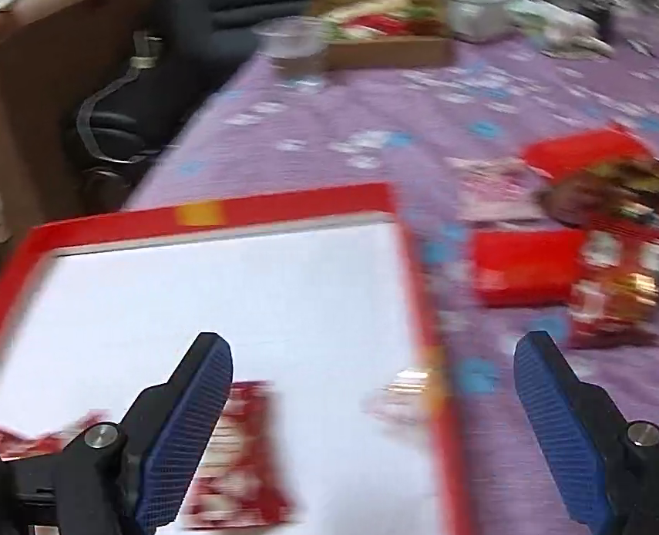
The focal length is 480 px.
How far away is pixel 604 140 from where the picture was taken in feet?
1.09

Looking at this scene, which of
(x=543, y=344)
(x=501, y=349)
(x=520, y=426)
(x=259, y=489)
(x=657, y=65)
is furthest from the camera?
(x=657, y=65)

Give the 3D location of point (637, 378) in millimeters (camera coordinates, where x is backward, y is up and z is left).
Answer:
(-195, -60, -150)

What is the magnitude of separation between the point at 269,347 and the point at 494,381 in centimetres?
11.2

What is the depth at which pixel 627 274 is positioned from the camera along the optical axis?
208 millimetres

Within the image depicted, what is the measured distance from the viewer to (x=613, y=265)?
0.21m

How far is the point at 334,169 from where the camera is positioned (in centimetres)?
37.5

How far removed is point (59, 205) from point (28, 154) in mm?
199

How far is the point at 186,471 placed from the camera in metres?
0.09

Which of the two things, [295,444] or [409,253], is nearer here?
[295,444]

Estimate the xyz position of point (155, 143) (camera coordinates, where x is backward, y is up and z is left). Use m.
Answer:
(-1.224, 0.330, 0.488)

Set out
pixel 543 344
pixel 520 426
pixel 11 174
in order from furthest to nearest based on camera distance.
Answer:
pixel 11 174 → pixel 520 426 → pixel 543 344

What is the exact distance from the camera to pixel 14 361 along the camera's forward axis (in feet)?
0.80

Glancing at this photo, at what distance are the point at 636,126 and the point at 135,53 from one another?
5.204ft

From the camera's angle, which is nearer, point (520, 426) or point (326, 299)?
point (520, 426)

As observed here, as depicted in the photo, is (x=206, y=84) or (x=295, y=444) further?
(x=206, y=84)

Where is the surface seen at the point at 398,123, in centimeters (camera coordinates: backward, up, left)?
(-41.2, 12.9, -6.2)

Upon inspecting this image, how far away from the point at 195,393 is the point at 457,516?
0.342ft

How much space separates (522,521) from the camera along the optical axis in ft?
0.52

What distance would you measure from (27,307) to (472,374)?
283 millimetres

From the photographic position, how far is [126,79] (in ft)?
4.36

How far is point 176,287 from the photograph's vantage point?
0.28 metres

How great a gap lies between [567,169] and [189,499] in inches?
12.60
